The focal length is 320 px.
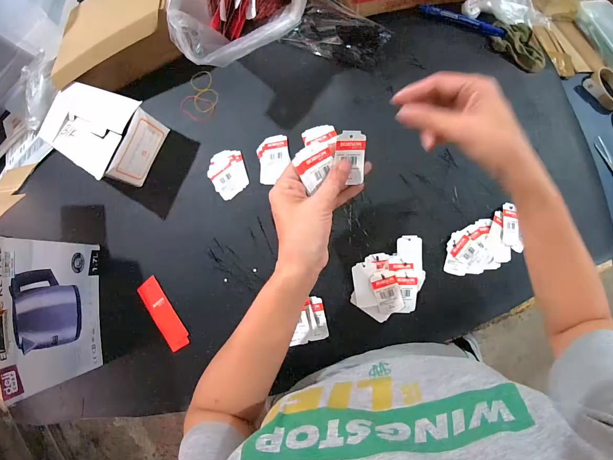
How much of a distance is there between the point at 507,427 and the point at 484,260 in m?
0.259

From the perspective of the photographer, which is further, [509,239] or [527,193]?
[509,239]

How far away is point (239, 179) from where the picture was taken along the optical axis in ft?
1.419

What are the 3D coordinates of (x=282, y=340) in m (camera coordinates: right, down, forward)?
(-0.026, 0.112, 0.316)

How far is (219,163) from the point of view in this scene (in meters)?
0.438

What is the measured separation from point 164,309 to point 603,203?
71.3 cm

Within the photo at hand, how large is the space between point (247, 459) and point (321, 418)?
0.068m

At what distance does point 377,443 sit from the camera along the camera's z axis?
182 mm

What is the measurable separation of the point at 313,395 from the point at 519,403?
17.2 cm

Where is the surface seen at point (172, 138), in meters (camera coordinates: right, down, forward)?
(-0.211, -0.143, 0.457)

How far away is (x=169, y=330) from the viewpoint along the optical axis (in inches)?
16.52

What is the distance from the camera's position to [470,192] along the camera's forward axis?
1.270 ft

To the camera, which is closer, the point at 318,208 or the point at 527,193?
the point at 527,193

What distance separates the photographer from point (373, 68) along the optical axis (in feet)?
1.400

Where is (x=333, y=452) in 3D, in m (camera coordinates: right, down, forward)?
(0.015, 0.156, 0.186)

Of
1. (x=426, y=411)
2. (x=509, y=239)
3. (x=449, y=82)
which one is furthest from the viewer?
(x=509, y=239)

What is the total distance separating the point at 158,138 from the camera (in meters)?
0.438

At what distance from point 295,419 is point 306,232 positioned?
0.533 feet

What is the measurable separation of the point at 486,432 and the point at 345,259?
0.274 meters

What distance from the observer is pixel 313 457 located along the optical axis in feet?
0.610

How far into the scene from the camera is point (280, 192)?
0.311m

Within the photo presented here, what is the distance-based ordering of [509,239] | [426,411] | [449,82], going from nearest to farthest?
[426,411] < [449,82] < [509,239]

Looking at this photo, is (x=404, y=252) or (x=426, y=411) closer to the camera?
(x=426, y=411)
